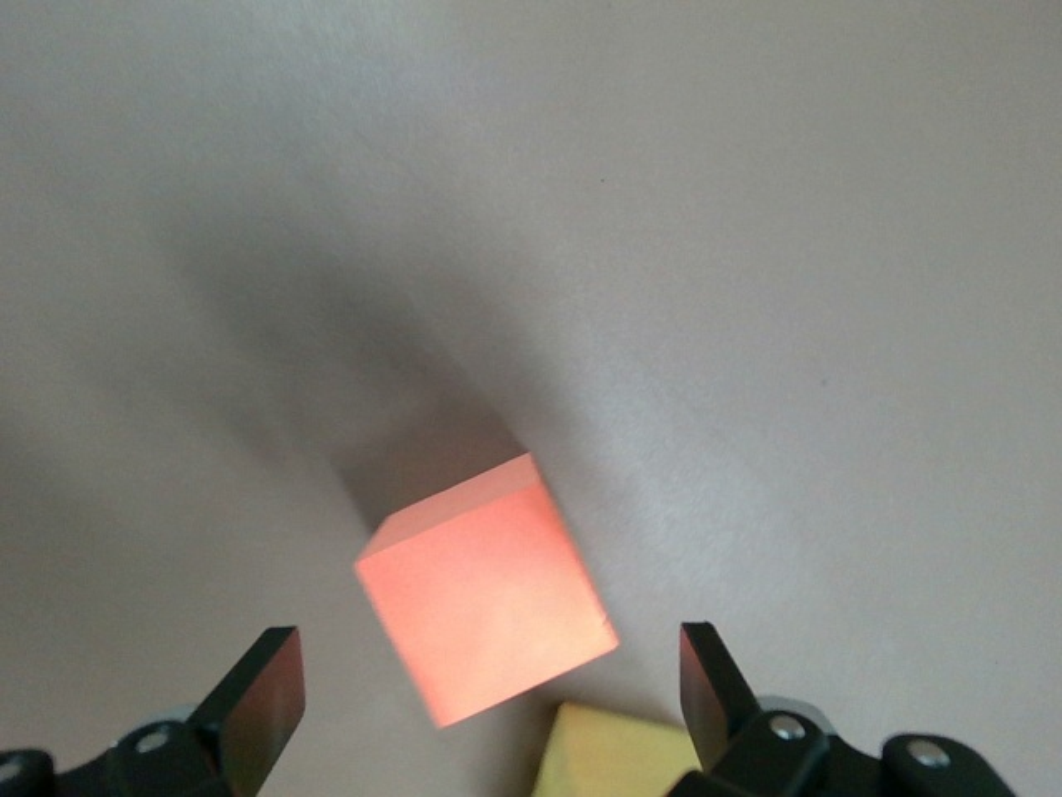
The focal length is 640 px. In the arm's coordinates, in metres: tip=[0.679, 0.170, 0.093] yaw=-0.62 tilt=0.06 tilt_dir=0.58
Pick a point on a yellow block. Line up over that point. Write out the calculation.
Yellow block: at (619, 751)
Spot straight below the gripper: (496, 586)
Gap right in the picture: about 0.044 m
Gap up in the picture: about -0.078 m
Picture right, in the arm's axes = (cos(yaw), sin(yaw)) = (cos(-0.62), sin(-0.62)) = (0.814, -0.581)
Picture up, in the arm's axes = (-sin(yaw), cos(yaw)) = (0.581, 0.814)
Move = gap right * picture right + gap up * picture up = 0.044 * (0.814, -0.581) + (-0.078) * (0.581, 0.814) = (-0.010, -0.089) m
Goal = tip + move = (0.679, 0.170) + (-0.010, -0.089) = (0.669, 0.081) m
Distance to move = sqrt((-0.010)^2 + (-0.089)^2) = 0.090 m
Lined up to begin with (within 0.02 m)? 0.090 >= 0.02, so no
